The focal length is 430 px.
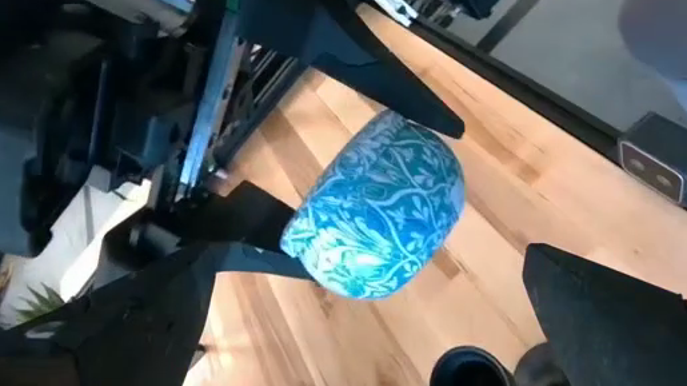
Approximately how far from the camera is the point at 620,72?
4.221 ft

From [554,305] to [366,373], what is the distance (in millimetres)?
320

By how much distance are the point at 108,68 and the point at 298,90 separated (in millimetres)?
515

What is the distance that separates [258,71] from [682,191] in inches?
22.03

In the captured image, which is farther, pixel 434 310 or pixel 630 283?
pixel 434 310

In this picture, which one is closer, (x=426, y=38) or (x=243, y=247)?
(x=243, y=247)

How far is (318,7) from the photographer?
120mm

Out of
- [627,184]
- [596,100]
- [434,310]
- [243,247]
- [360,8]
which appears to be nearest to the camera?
[243,247]

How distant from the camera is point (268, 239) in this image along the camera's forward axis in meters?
0.165

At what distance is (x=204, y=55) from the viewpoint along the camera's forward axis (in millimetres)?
138

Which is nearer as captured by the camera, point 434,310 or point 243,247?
point 243,247

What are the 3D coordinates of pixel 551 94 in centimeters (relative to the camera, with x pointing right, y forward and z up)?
(18.3, 38.1, 8.7)

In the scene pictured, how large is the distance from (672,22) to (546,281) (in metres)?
0.754

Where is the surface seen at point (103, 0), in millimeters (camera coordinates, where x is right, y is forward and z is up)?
(-70, 125, 56)

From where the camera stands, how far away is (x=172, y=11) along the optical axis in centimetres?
14.0

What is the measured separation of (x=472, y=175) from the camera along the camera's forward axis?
0.397m

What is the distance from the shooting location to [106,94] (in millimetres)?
125

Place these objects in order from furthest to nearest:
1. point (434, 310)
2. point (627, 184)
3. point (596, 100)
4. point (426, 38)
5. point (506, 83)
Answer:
point (596, 100) > point (426, 38) > point (506, 83) > point (434, 310) > point (627, 184)

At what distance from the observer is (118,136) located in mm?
133

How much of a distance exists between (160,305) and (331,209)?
2.09 inches

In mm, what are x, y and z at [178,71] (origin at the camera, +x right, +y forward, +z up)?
(-52, 135, 38)

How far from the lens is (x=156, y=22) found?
0.128m

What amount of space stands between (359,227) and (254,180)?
50.7 centimetres
